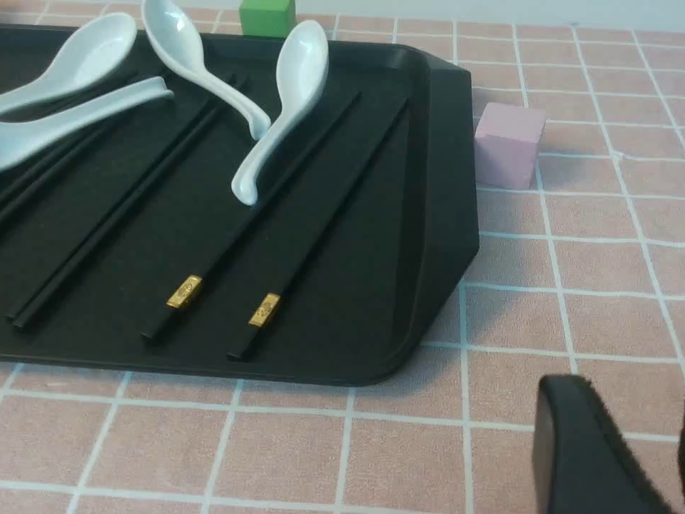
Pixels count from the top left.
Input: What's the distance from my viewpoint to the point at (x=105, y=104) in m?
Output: about 0.418m
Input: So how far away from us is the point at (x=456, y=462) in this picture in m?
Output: about 0.264m
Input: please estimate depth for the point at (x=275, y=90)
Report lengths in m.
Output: about 0.460m
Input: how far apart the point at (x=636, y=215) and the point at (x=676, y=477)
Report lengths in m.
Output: about 0.169m
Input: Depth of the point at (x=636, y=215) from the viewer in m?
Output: about 0.379m
